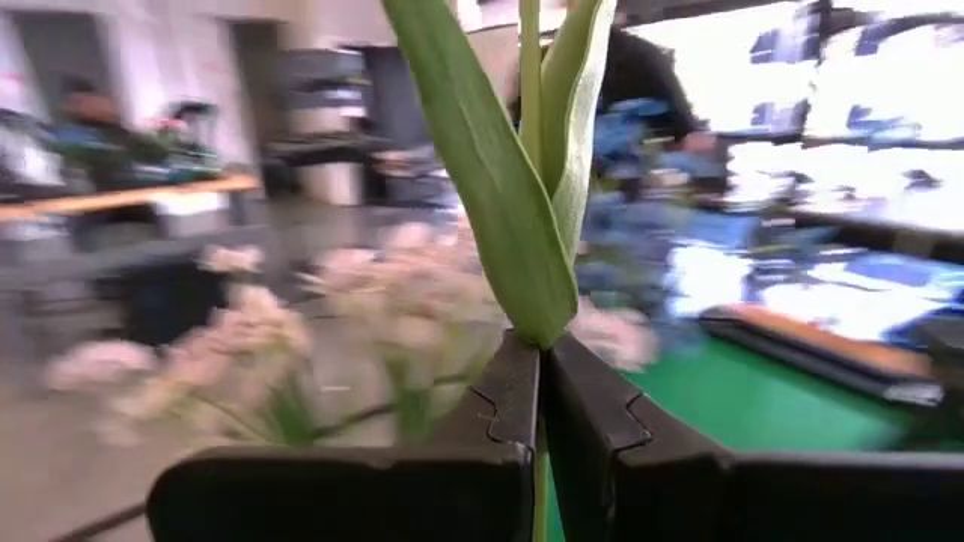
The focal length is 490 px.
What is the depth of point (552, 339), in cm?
10.2
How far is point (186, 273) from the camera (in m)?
2.642
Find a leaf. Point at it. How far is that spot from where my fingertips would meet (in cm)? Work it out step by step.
Where the fingertips would meet: at (531, 362), depth ≈ 11.0 cm
Leaf: at (490, 167), depth ≈ 9.3 cm
Forward = object depth - fingertip depth = 9.3 - 11.0 = -1.7 cm
Right of the fingertips ≈ -0.9 cm
Down from the fingertips ≈ -4.0 cm
Total distance = √(forward² + right² + down²) = √((-1.7)² + (-0.9)² + (-4.0)²) = 4.4 cm
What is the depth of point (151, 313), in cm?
256.6
